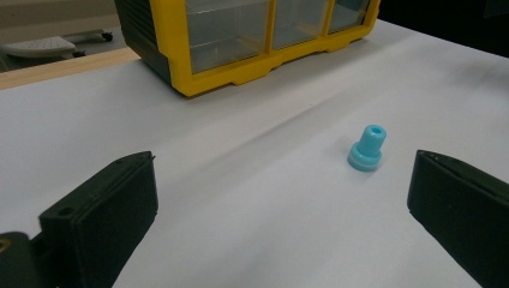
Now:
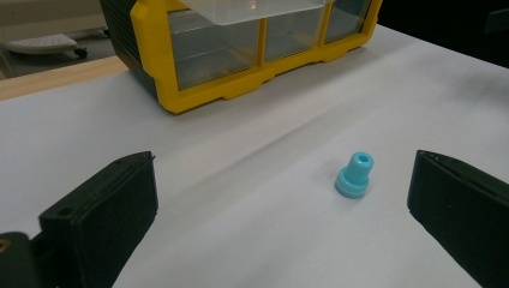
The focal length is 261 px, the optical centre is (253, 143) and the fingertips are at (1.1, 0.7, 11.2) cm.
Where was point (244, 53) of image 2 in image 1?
[251, 41]
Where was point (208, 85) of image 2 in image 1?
[219, 70]
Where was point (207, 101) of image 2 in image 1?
[218, 85]
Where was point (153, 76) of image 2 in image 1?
[168, 56]
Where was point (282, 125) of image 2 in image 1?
[292, 107]
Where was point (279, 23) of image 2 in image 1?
[283, 15]
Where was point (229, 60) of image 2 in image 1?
[237, 48]
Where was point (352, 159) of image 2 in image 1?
[365, 131]
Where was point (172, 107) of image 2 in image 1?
[185, 90]
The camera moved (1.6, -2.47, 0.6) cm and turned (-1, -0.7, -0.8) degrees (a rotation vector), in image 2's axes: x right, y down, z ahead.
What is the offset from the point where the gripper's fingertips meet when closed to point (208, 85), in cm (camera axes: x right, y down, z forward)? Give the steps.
Same point in image 1: (219, 70)
Lens distortion: small
Without the rotation = (219, 70) rotated by (1, 0.7, 0.8) degrees = (223, 65)
Shift in y = 65 - 85 = -20 px
Pixels from centre = 65 - 143 = -78 px
Depth = (focal length · move down - pixels from centre · move ahead) / shift = (261 · (-2.47) - (-78) · 0.6) / (-20) = (-644.67 - (-46.8)) / (-20) = -597.87 / (-20) = 29.9 cm
Right of the camera = (x - centre x) · depth / focal length = (208 - 253) · 29.9 / 261 = -5.2 cm
Down from the camera = (y - centre y) · depth / focal length = (85 - 143) · 29.9 / 261 = -6.6 cm
From the fingertips = (right, down, depth) - fingertips = (-5.2, -6.6, 29.9) - (1.1, 0.7, 11.2) = (-6.3, -7.3, 18.7) cm
Would closing now pinch that exact spot? no
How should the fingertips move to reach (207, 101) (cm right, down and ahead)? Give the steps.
Same point in image 1: (218, 85)
Lens distortion: small
Without the rotation = (218, 85) rotated by (1, 0.7, 0.8) degrees = (222, 80)
Shift in y = 80 - 101 = -21 px
Pixels from centre = 80 - 143 = -63 px
Depth = (focal length · move down - pixels from centre · move ahead) / shift = (261 · (-2.47) - (-63) · 0.6) / (-21) = (-644.67 - (-37.8)) / (-21) = -606.87 / (-21) = 28.9 cm
Right of the camera = (x - centre x) · depth / focal length = (207 - 253) · 28.9 / 261 = -5.1 cm
Down from the camera = (y - centre y) · depth / focal length = (101 - 143) · 28.9 / 261 = -4.7 cm
From the fingertips = (right, down, depth) - fingertips = (-5.1, -4.7, 28.9) - (1.1, 0.7, 11.2) = (-6.2, -5.4, 17.7) cm
Would closing now pinch that exact spot? no
